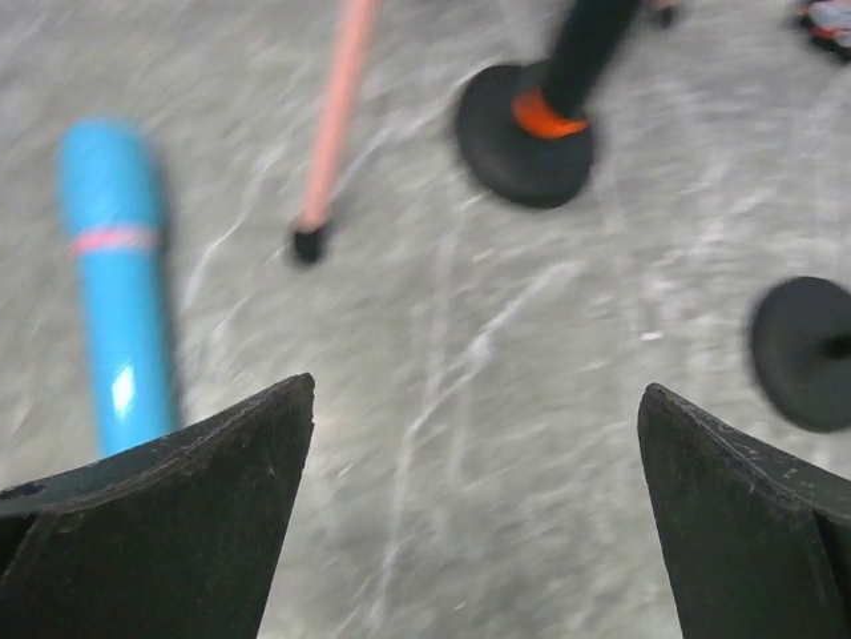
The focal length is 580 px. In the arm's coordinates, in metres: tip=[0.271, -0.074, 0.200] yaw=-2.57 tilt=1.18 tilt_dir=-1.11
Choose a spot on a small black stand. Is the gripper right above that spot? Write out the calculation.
Small black stand: at (529, 159)
Going straight down, the gripper lands at: (397, 441)
Gap right in the image ≈ 0.074 m
Gap up in the image ≈ 0.184 m
Image right, in the arm's axes = (cos(yaw), sin(yaw)) = (cos(-2.57), sin(-2.57)) = (-0.841, -0.541)
Image up, in the arm's axes = (-sin(yaw), cos(yaw)) = (0.541, -0.841)
Move = gap right * image right + gap up * image up = 0.074 * (-0.841, -0.541) + 0.184 * (0.541, -0.841) = (0.037, -0.195) m
Goal = tip + move = (0.271, -0.074) + (0.037, -0.195) = (0.308, -0.269) m
Distance to move = sqrt(0.037^2 + (-0.195)^2) = 0.198 m
Lined up (within 0.02 m)? 0.198 >= 0.02, so no
